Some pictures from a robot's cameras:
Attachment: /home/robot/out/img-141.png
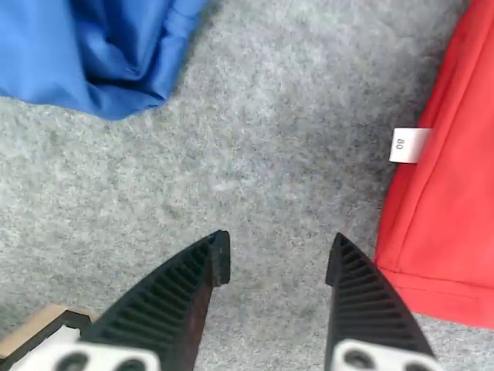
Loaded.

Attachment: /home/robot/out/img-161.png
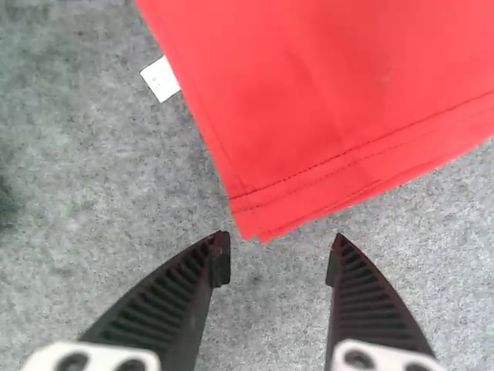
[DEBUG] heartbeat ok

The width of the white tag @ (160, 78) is 1.1 centimeters.
